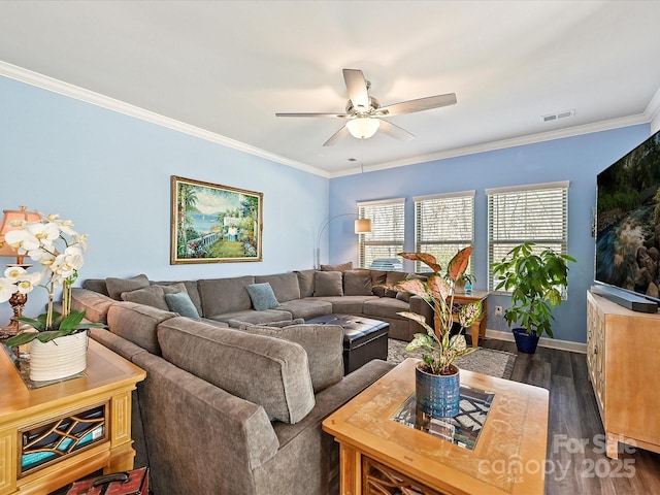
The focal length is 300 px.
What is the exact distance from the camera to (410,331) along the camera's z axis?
4.11 meters

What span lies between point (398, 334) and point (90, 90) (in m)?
4.46

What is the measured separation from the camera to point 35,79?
8.69 feet

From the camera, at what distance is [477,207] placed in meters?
4.50

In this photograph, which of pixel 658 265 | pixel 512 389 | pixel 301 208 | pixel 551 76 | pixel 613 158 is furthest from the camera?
pixel 301 208

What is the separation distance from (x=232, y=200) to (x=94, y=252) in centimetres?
176

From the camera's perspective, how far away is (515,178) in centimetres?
418

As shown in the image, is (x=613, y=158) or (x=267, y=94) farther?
(x=613, y=158)

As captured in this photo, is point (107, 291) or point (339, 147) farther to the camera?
point (339, 147)

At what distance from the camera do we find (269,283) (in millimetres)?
4492

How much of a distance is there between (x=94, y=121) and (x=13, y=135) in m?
0.65

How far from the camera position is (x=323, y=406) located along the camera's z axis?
52.5 inches

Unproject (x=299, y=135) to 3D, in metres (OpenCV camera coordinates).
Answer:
(-0.41, -1.50, 4.05)

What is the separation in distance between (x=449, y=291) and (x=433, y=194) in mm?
3982

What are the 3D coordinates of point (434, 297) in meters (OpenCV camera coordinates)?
(0.43, 0.21, 1.25)

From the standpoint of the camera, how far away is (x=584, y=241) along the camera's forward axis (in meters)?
3.73

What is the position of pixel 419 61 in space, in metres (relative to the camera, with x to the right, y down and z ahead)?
(0.70, -1.47, 2.39)

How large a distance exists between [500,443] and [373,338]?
6.48 ft

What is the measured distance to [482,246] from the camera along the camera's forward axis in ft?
14.6

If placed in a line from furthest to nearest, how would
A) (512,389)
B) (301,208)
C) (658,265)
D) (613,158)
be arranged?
(301,208) → (613,158) → (658,265) → (512,389)

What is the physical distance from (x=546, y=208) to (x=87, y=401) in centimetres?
483

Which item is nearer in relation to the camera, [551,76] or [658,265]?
[658,265]

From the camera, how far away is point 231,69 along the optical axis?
253 cm
